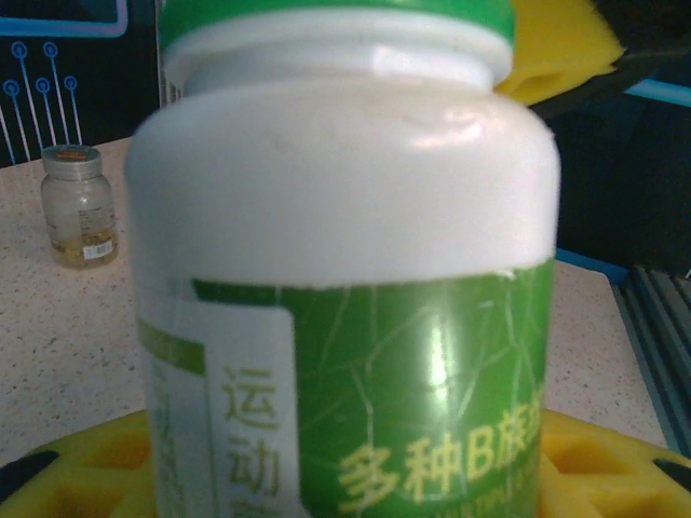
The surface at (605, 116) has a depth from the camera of 497 mm.
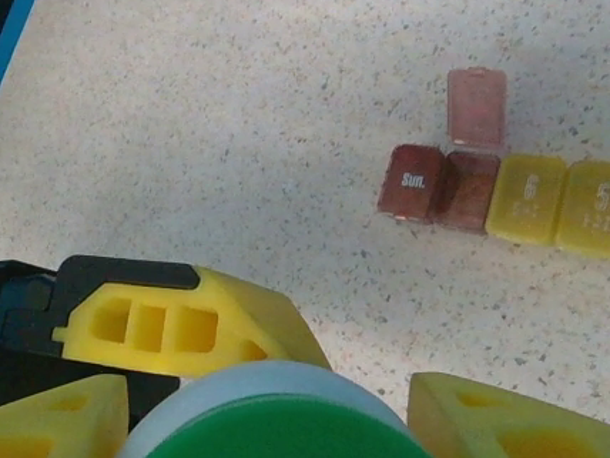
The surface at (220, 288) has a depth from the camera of 126 mm.
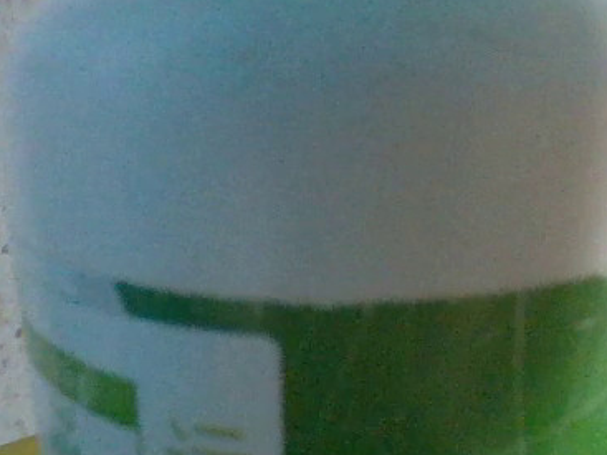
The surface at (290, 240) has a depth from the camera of 33 mm.
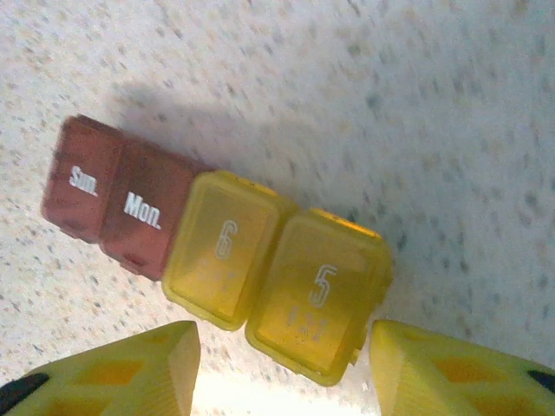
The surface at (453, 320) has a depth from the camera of 97 mm.
